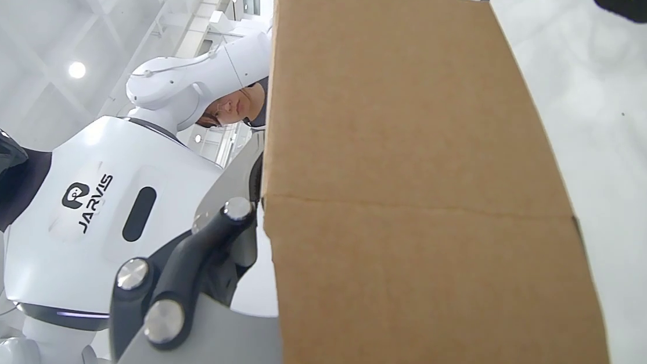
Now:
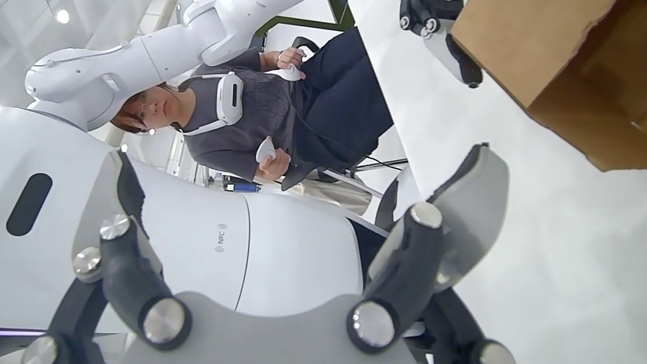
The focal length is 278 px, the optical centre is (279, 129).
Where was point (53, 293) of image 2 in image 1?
hidden
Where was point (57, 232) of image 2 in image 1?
[160, 239]
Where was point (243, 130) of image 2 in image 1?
hidden
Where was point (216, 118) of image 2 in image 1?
hidden
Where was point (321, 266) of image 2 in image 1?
hidden
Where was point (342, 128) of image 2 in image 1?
hidden
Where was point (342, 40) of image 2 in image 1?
hidden
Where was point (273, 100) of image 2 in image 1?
hidden
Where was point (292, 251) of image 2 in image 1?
hidden
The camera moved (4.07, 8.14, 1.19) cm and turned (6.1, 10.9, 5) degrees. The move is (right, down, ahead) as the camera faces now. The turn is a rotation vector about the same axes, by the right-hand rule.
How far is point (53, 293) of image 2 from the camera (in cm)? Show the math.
Match in image 1: hidden, so can't triangulate
Depth by eye ≈ 27.7 cm
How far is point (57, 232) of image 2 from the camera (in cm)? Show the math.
Match in image 1: (160, 239)
Lens distortion: too large to triangulate
Depth by eye ≈ 29.3 cm
